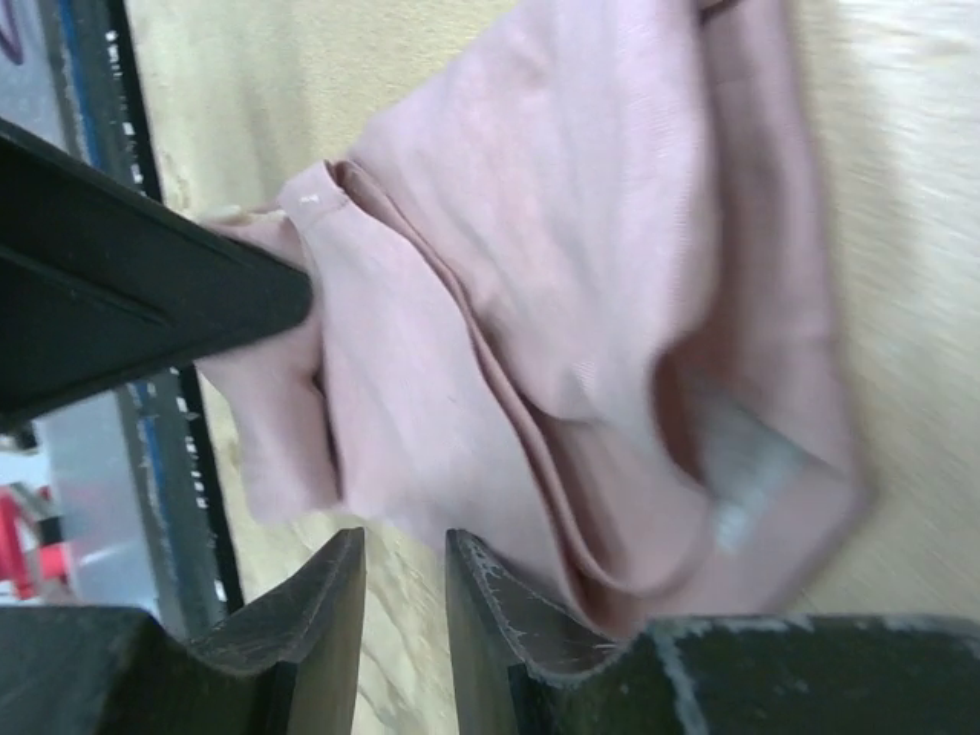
Looking at this frame, how far are the fingertips from the pink cloth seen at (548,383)?
5.3 centimeters
